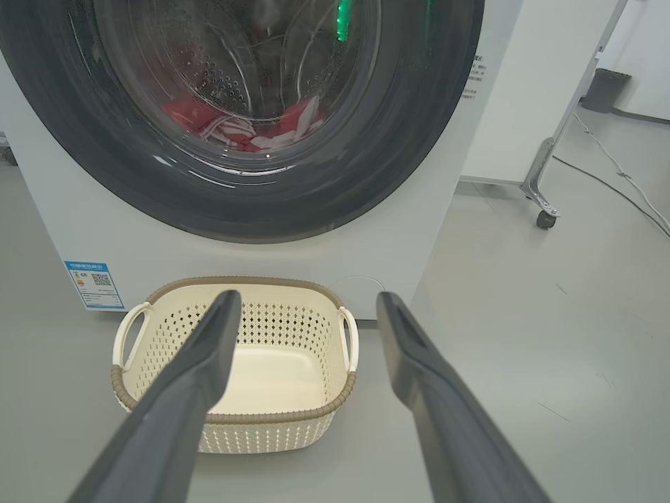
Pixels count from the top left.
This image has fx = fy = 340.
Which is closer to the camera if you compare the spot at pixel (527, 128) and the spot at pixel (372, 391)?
the spot at pixel (372, 391)

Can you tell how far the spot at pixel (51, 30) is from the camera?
0.304 m

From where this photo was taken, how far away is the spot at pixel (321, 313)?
0.526 m

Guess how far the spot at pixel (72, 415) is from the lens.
0.449 m

